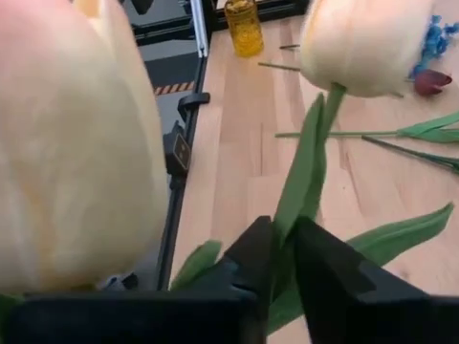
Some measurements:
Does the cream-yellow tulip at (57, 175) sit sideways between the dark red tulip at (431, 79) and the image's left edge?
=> Yes
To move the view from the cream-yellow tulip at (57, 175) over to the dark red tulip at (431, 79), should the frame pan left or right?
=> Right
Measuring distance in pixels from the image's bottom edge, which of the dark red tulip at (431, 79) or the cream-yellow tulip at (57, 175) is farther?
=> The dark red tulip
